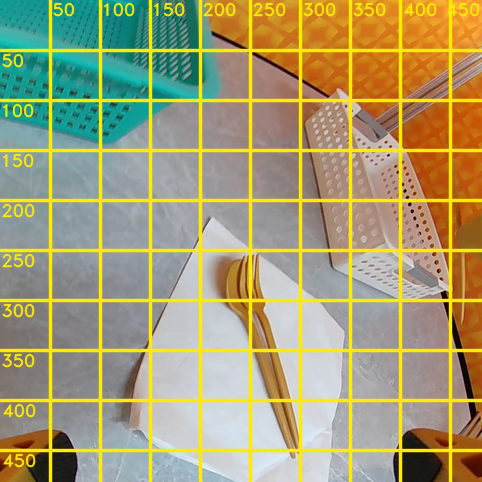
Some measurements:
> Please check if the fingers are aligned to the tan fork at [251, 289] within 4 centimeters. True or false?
false
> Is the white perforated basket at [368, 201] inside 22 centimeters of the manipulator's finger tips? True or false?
false
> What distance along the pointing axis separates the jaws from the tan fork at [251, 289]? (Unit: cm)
20.6
